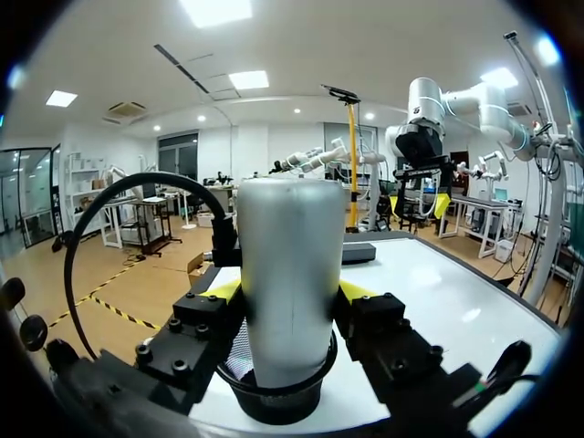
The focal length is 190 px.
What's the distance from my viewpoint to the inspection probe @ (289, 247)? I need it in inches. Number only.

3.0

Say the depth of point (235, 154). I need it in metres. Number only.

4.990

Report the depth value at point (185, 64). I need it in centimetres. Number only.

174.6

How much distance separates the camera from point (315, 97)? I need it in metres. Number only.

3.341

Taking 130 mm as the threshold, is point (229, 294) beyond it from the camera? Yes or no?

no

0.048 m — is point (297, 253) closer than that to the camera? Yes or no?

no

